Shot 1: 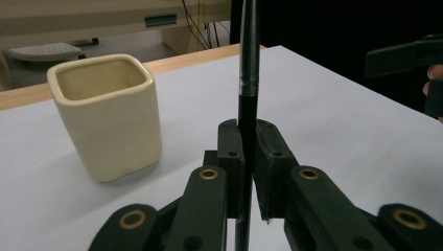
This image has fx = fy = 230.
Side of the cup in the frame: left.
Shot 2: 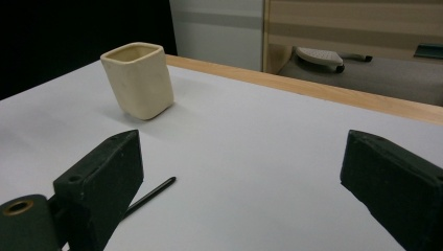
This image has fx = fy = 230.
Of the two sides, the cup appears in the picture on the left.
